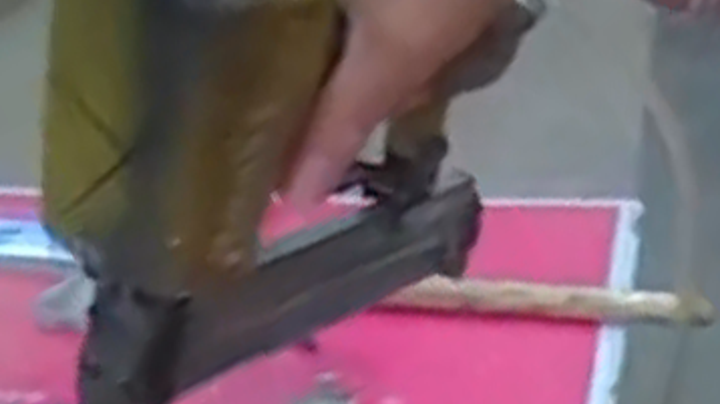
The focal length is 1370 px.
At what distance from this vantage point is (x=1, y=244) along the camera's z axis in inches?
40.23

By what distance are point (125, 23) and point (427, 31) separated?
0.099 meters

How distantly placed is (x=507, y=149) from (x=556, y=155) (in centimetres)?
4.7

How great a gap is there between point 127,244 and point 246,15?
71 millimetres

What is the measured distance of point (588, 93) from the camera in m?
1.093

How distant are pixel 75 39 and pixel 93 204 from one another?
0.044 metres

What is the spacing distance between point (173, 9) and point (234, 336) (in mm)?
131

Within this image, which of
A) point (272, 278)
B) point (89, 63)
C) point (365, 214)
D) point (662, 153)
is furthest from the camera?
point (662, 153)

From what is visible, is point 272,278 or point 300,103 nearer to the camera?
point 300,103

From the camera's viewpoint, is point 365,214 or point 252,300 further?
point 365,214

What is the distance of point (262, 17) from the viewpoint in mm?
339

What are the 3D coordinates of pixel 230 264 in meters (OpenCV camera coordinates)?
(-0.036, 0.017, 0.376)

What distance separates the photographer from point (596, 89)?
1.099m

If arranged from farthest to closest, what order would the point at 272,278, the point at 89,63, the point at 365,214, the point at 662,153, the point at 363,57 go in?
the point at 662,153
the point at 365,214
the point at 272,278
the point at 363,57
the point at 89,63

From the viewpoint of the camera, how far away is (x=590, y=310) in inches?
32.60

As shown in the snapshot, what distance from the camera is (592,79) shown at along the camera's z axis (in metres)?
1.100

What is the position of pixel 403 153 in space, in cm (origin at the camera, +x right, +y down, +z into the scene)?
(1.5, -1.7, 49.2)

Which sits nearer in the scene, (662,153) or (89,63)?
(89,63)

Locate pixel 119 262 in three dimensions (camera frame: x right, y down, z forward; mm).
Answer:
(-64, 16, 364)

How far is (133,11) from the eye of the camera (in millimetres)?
339

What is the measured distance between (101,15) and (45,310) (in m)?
0.601

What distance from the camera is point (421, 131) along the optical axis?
488 mm

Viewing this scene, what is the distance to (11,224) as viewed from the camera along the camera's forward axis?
1.036m
